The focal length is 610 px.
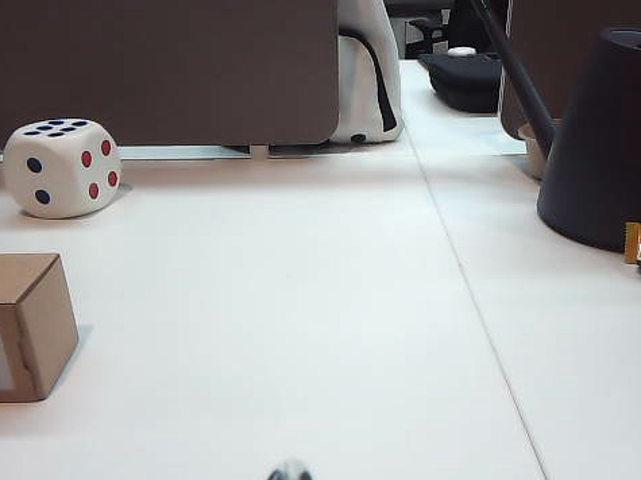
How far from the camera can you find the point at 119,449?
0.33 m

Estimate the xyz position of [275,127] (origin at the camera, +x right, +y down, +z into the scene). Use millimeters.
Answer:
(-55, -138, 755)

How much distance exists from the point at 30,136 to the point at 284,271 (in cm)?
29.0

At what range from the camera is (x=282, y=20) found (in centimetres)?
69.3

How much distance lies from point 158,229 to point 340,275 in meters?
0.20

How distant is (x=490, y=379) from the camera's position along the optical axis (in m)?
0.37

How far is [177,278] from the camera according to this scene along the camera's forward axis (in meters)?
0.50

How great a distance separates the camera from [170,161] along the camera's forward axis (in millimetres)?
779

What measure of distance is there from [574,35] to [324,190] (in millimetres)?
327

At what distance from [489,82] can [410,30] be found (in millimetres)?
2423

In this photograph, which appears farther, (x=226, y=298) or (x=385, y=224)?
(x=385, y=224)

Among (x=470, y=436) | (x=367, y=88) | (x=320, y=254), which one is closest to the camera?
(x=470, y=436)

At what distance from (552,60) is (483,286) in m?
0.34

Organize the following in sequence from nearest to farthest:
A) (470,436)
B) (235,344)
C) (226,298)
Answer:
1. (470,436)
2. (235,344)
3. (226,298)

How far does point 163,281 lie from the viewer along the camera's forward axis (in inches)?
19.64

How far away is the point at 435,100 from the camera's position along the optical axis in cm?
104.7

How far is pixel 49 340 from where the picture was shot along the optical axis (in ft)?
1.25

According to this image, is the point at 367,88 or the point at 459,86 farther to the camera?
the point at 459,86

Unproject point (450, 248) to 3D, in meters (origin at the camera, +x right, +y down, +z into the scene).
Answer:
(0.114, 0.008, 0.535)

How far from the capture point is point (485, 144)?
2.662ft

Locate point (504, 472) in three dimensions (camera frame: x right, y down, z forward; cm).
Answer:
(9.2, 11.7, 30.6)

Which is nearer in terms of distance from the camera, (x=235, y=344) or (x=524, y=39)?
(x=235, y=344)

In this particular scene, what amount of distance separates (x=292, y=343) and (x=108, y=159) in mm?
339
